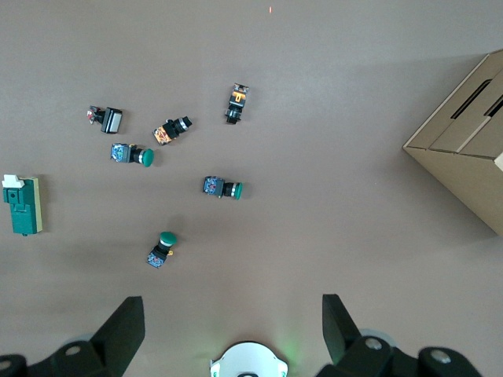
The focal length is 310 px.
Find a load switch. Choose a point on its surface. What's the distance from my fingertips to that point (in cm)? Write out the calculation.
Where the fingertips would meet: at (233, 300), depth ≈ 16.4 cm
Load switch: at (23, 206), depth ≈ 62.2 cm
Ahead = object depth - fingertip depth = 62.2 - 16.4 = 45.8 cm
Right of the fingertips ≈ -46.5 cm
Down from the fingertips ≈ -2.6 cm
Distance = sqrt(ahead^2 + right^2 + down^2) = sqrt(45.8^2 + (-46.5)^2 + (-2.6)^2) = 65.3 cm
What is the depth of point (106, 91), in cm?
61.5
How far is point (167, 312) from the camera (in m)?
0.718
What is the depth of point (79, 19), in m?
0.588
